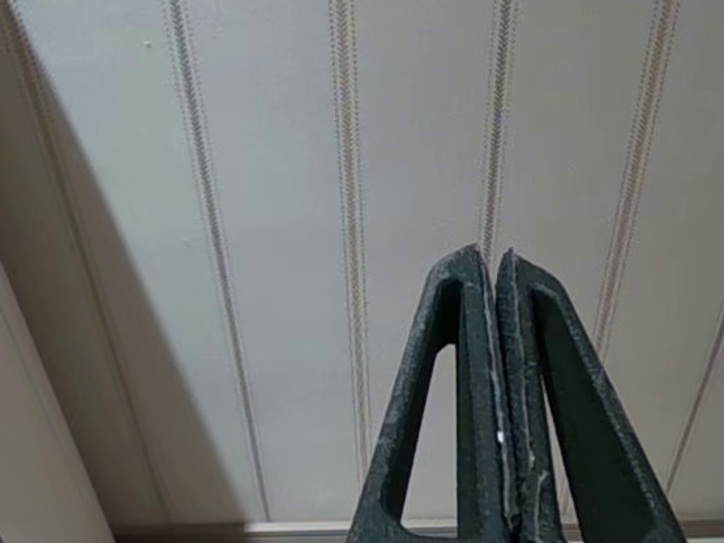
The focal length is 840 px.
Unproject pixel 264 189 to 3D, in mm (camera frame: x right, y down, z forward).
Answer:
(-78, -65, 684)

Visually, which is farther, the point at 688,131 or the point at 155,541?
the point at 155,541

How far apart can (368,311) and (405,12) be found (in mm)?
283

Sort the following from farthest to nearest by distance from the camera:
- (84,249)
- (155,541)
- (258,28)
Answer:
1. (155,541)
2. (84,249)
3. (258,28)

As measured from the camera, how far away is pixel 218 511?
96.7 cm

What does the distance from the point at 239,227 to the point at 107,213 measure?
0.358 feet

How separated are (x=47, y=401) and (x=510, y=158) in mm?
484

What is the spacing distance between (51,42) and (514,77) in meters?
0.33

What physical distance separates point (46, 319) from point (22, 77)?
24.8cm

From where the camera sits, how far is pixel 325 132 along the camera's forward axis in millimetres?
646

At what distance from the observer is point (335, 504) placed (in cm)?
95.5

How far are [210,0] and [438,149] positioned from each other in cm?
19.6

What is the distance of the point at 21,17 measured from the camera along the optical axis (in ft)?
1.98

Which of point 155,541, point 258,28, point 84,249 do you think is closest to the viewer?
point 258,28

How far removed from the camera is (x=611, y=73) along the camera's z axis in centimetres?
59.5

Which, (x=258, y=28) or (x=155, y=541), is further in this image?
(x=155, y=541)

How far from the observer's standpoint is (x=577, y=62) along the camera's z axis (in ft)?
1.95

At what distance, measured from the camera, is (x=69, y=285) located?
764 millimetres

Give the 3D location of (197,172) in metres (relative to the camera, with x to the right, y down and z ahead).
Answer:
(-0.130, -0.078, 0.679)

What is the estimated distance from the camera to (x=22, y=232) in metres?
0.73

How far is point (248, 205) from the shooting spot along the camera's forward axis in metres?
0.69

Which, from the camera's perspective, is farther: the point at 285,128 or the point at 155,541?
the point at 155,541

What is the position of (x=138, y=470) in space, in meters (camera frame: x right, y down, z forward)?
(-0.246, 0.221, 0.930)
